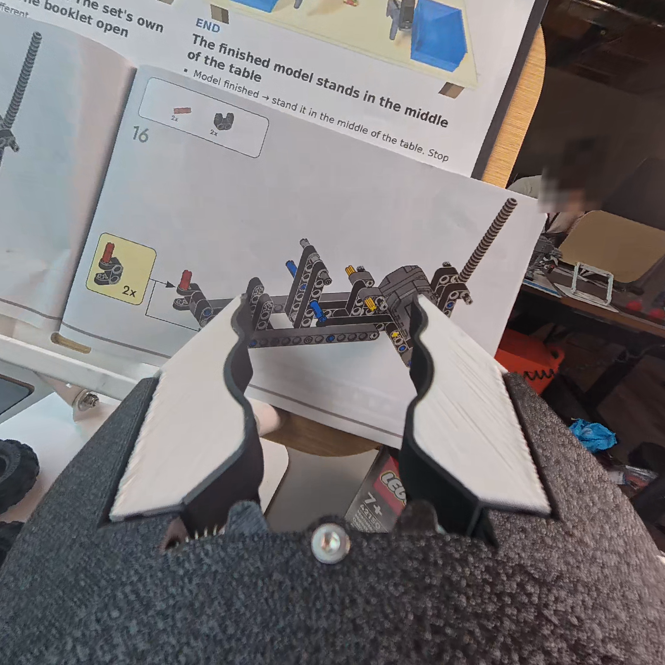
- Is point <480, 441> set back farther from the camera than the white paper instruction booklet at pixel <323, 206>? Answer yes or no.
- No.
